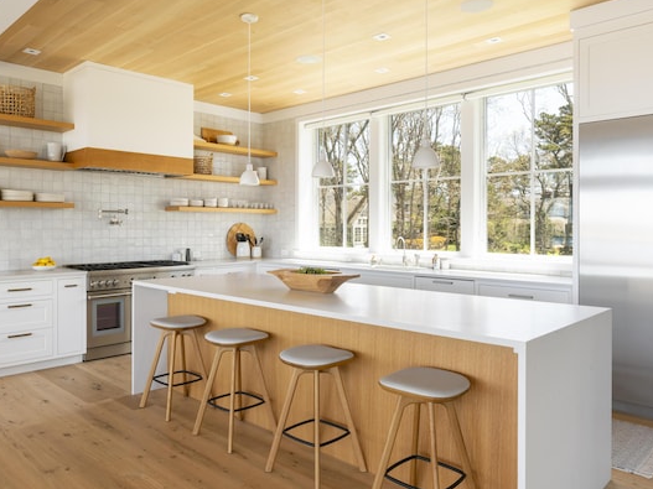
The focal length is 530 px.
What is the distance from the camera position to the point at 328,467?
2.85 m

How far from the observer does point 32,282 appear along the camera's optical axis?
453 cm

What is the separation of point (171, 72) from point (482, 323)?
4184 millimetres

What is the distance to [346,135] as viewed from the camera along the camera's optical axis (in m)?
6.47

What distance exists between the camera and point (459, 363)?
96.7 inches

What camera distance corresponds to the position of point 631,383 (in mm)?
3757

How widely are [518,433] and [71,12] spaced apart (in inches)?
151

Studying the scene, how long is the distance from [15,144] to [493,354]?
4.69 m

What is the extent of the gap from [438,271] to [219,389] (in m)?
2.31

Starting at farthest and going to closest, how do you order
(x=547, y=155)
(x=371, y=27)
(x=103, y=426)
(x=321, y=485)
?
(x=547, y=155)
(x=371, y=27)
(x=103, y=426)
(x=321, y=485)

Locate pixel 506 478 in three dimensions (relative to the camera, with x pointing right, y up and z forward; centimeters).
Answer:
(76, -100, 230)

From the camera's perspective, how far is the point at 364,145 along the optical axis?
6264 mm

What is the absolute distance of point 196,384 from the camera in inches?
157

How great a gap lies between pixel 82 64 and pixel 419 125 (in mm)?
3457

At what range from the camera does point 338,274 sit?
3.27m

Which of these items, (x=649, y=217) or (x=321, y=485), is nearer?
(x=321, y=485)

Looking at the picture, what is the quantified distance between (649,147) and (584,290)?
1065 mm

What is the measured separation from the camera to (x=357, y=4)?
3.63 metres

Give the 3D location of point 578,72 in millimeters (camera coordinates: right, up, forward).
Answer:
(1816, 1247, 3898)

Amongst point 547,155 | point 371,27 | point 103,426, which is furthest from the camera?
point 547,155

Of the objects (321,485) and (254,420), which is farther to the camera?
(254,420)

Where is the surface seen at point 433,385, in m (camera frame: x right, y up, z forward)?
(0.44, -0.58, 2.20)

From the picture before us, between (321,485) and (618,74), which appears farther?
(618,74)
